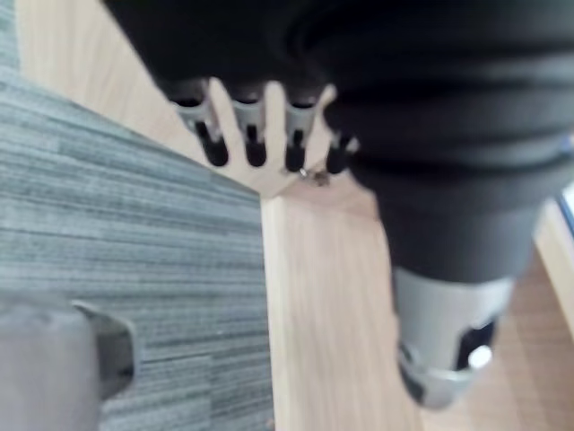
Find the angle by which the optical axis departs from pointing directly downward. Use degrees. ~42°
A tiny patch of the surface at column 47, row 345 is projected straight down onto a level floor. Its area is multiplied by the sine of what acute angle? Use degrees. ~48°
